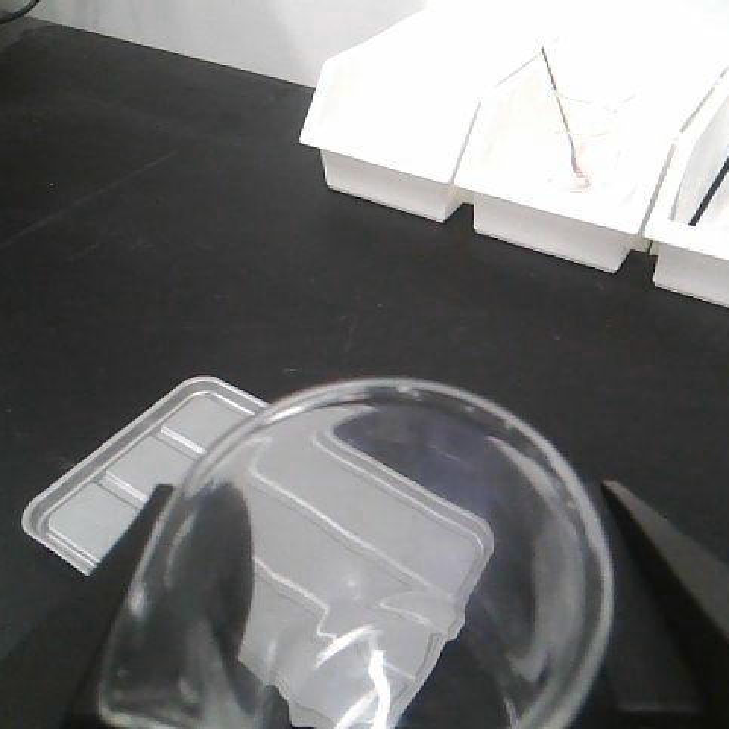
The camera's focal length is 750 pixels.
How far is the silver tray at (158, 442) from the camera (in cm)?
44.4
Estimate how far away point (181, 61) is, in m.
1.000
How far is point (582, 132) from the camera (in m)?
0.683
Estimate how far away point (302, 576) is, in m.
0.124
